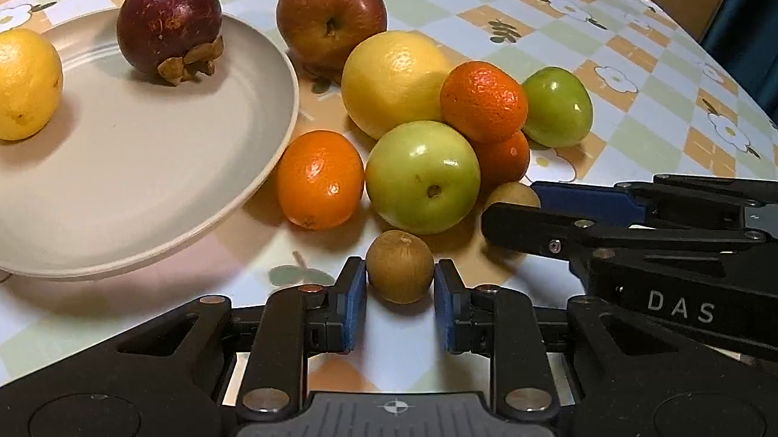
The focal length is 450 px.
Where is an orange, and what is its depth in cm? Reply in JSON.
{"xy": [321, 179], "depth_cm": 16.7}
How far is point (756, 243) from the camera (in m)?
0.11
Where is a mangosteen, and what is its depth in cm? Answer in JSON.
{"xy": [169, 30], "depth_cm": 19.5}
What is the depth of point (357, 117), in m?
0.21
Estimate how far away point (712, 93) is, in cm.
39.5
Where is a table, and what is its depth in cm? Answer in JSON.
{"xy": [663, 45], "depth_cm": 45.6}
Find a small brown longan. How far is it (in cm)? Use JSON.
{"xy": [400, 264], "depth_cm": 14.7}
